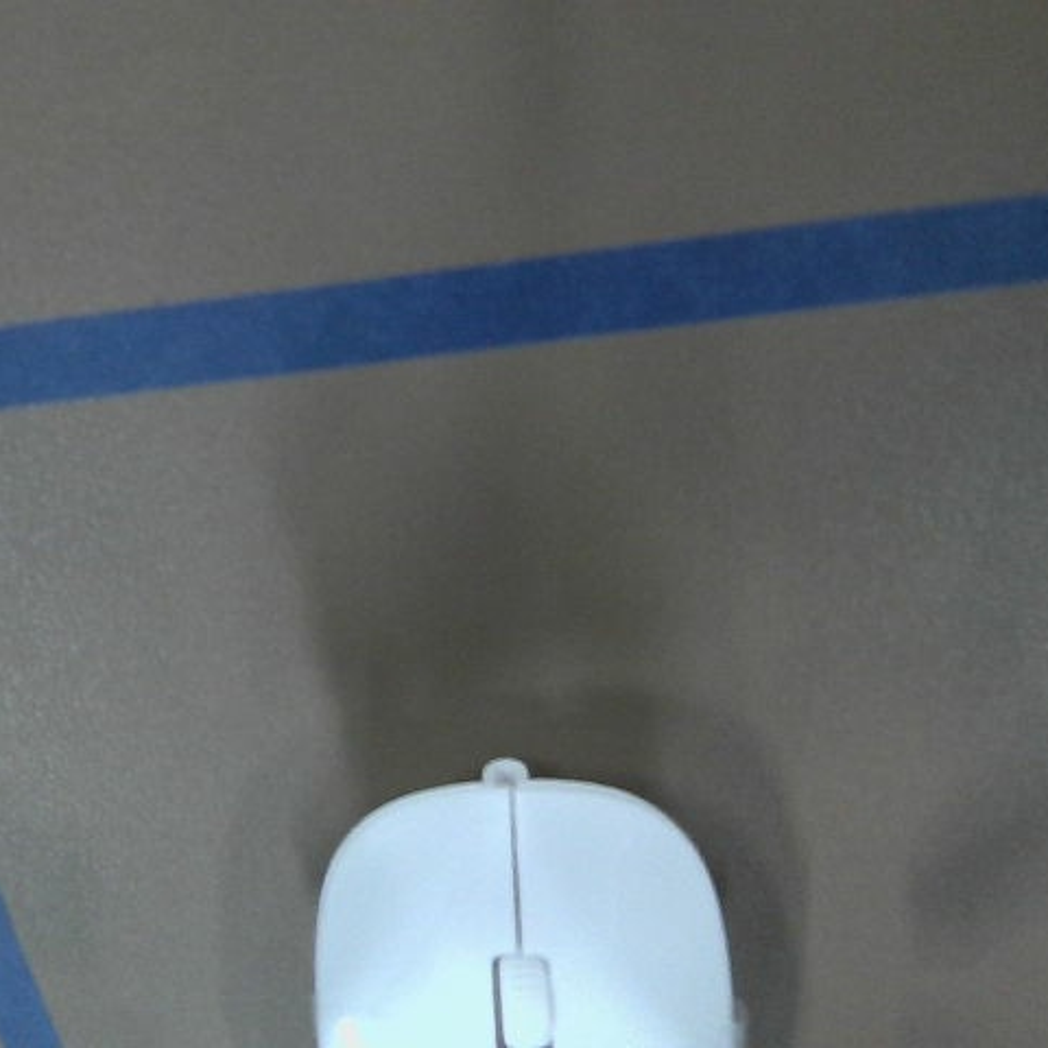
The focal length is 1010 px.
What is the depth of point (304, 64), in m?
0.112
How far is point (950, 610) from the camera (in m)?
0.140
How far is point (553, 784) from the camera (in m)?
0.134
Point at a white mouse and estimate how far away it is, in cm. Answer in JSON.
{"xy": [507, 911], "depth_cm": 12.8}
